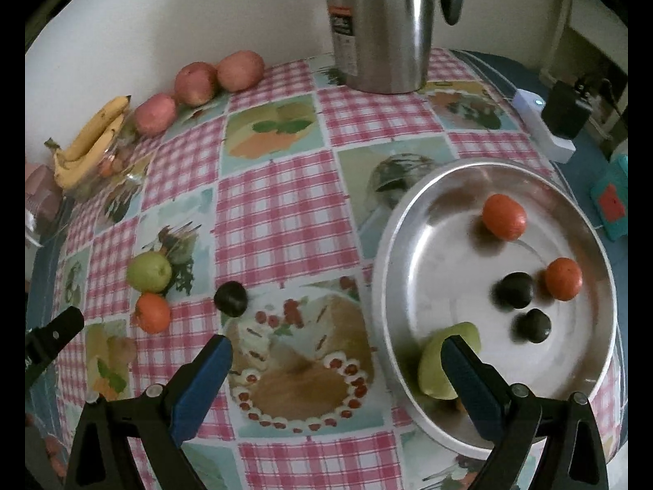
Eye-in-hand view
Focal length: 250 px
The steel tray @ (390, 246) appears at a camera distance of 157 mm.
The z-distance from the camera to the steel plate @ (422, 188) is 169 mm.
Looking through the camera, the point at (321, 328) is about 174 mm away.
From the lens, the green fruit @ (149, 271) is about 182 mm away.
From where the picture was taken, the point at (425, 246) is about 183 mm away.
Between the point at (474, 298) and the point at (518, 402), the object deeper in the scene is the point at (474, 298).
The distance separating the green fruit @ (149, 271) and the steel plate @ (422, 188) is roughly 235 mm.
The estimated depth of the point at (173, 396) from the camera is 58 mm.
